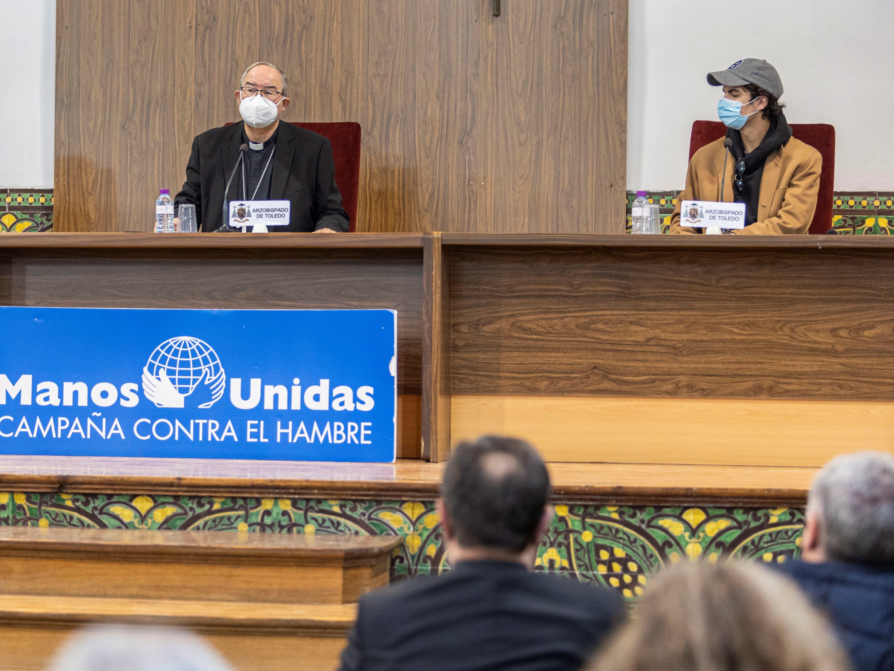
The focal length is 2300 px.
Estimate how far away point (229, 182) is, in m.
8.094
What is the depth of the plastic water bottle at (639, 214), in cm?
733.2
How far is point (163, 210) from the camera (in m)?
7.824
